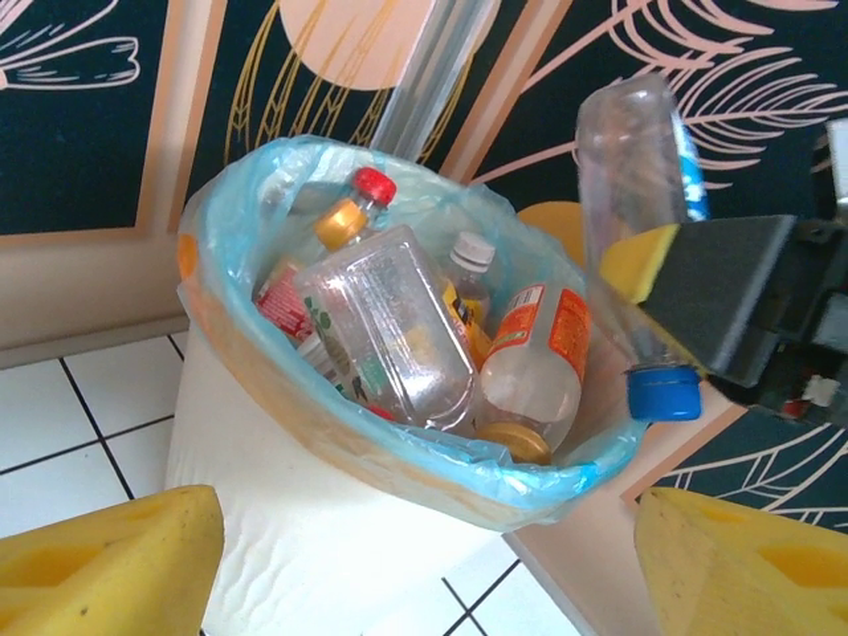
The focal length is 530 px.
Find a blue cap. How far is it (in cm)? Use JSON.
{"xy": [664, 394], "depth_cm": 22.7}
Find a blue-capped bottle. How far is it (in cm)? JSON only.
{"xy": [640, 175], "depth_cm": 23.3}
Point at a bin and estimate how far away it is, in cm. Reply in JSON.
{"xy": [351, 509], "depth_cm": 22.8}
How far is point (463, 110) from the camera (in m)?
0.57
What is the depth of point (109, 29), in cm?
36.0
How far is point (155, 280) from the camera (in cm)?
54.8
